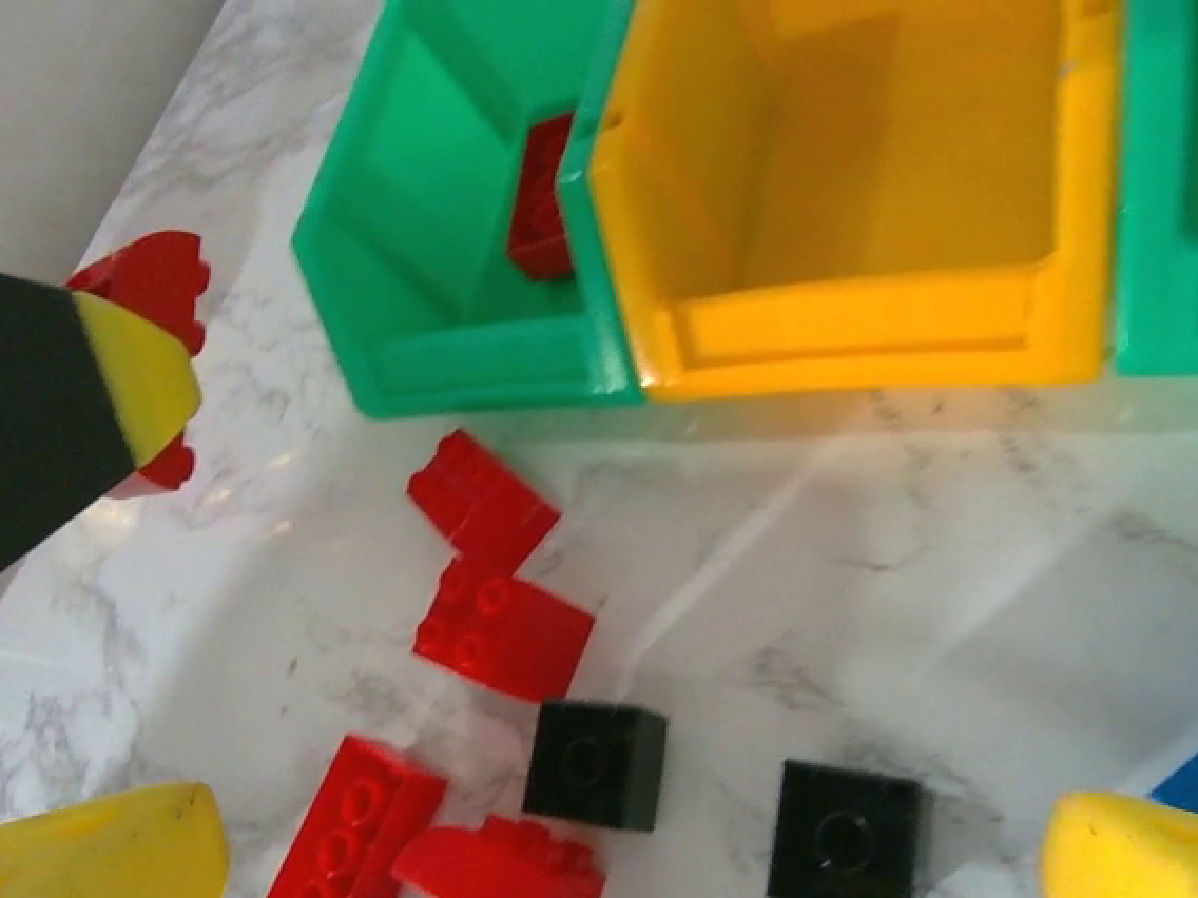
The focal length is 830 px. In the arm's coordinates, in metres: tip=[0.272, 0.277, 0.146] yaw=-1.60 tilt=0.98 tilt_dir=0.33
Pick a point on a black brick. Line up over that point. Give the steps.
Black brick: pixel (593, 762)
Going straight down, the gripper lands at: (868, 879)
Gap right in the picture ≈ -0.070 m
Gap up in the picture ≈ 0.030 m
Picture right, in the arm's axes = (cos(yaw), sin(yaw)) = (cos(-1.60), sin(-1.60)) = (-0.029, -1.000)
Picture up, in the arm's axes = (-sin(yaw), cos(yaw)) = (1.000, -0.029)
Move = gap right × picture right + gap up × picture up = -0.070 × (-0.029, -1.000) + 0.030 × (1.000, -0.029) = (0.032, 0.069) m
Target = tip + move = (0.272, 0.277) + (0.032, 0.069) = (0.304, 0.346) m
Distance to move = √(0.032² + 0.069²) = 0.076 m
Lined up before moving (within 0.02 m)? 0.076 ≥ 0.02, so no
